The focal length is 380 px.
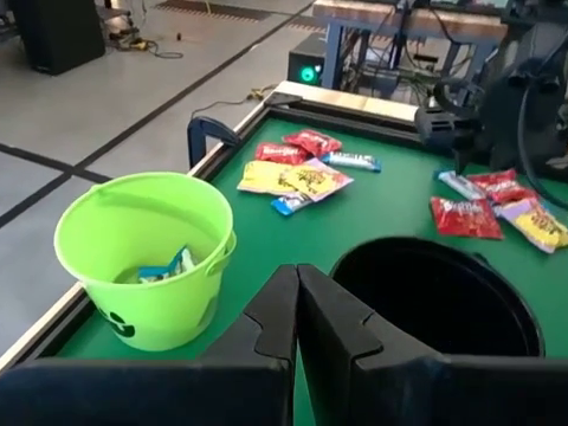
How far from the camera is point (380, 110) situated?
763 millimetres

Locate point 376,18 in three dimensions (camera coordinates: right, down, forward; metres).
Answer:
(0.365, -0.770, 1.534)

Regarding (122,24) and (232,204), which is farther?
(122,24)

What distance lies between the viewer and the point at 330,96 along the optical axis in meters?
0.804

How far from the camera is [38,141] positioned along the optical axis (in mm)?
2231

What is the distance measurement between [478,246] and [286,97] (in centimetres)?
45.3

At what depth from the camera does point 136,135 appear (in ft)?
7.706

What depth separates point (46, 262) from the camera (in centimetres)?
151.3

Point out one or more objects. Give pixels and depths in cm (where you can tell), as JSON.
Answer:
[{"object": "green bucket", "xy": [146, 253], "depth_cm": 41.4}, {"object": "pale packet", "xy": [165, 269]}]

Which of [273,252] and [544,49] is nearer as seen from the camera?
[544,49]

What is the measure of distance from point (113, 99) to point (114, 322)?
278.5 cm

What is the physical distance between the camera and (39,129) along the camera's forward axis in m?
2.341

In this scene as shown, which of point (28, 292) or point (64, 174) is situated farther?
point (64, 174)

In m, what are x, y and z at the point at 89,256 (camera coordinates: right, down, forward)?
(-0.182, 0.040, 0.346)

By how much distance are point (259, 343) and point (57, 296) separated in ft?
5.248

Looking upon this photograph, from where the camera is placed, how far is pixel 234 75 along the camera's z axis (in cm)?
317.0

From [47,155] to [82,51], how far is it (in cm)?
149.0

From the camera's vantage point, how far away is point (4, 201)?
1789 mm
